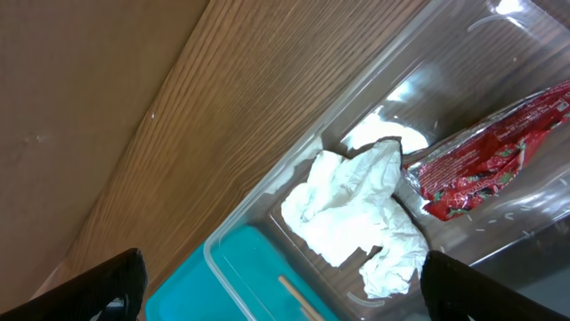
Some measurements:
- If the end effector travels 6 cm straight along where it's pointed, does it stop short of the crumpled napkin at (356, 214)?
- yes
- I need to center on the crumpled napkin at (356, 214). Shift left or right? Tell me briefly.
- My answer: right.
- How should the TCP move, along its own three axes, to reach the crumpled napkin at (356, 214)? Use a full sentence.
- Go 6.5 cm to the right, 8.0 cm down and 14.2 cm forward.
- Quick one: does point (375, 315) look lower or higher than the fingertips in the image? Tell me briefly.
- In the image, point (375, 315) appears lower than the fingertips.
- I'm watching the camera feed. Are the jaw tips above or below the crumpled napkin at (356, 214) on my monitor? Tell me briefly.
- The jaw tips appear below the crumpled napkin at (356, 214) in the picture.
